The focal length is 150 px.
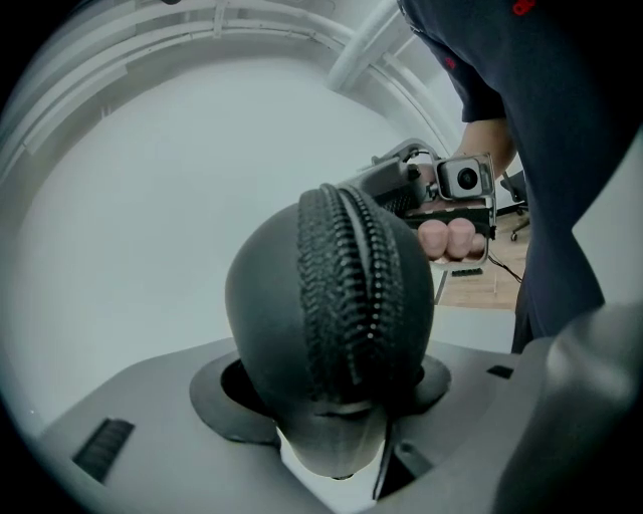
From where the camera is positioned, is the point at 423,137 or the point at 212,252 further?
the point at 423,137

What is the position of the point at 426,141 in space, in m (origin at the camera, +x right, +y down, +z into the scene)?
(1.007, -1.125, 1.097)

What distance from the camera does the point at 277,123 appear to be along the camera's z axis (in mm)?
683

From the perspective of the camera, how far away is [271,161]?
0.641 metres

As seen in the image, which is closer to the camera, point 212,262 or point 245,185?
point 212,262

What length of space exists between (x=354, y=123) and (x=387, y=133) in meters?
0.458

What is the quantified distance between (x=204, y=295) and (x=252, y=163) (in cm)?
60.0

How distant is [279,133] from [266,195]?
0.416 meters

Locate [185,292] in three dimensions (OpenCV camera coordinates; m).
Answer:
(-0.499, 0.133, 0.430)

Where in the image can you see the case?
[332, 300]

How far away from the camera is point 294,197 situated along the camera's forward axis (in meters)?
0.666

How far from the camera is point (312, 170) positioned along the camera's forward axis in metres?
0.731

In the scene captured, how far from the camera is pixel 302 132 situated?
0.746 m

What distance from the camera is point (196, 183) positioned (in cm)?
48.6

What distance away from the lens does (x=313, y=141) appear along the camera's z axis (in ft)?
2.518

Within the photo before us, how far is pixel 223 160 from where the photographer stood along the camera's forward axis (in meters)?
0.543

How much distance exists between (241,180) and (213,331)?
2.035 ft

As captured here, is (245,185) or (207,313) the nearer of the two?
(207,313)
